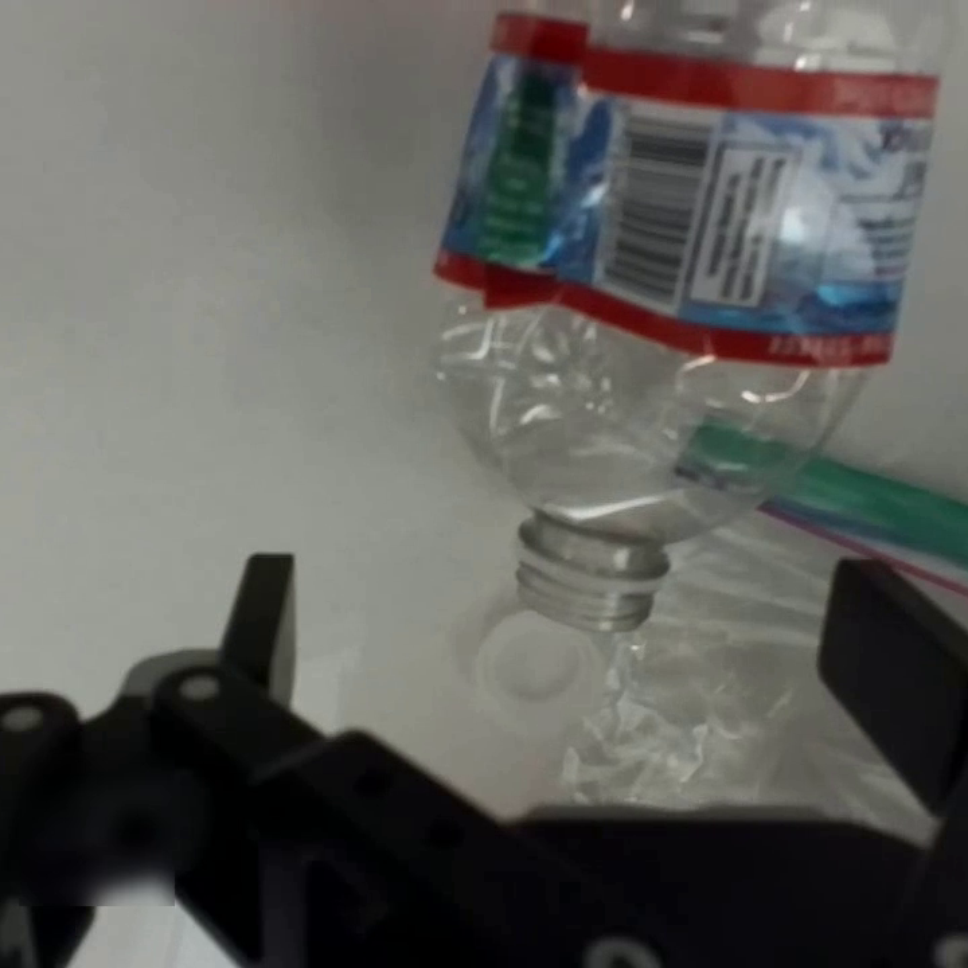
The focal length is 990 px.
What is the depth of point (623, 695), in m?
0.228
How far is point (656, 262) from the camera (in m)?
0.139
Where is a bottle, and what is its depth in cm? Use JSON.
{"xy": [745, 166], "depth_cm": 13.1}
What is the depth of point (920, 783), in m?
0.134
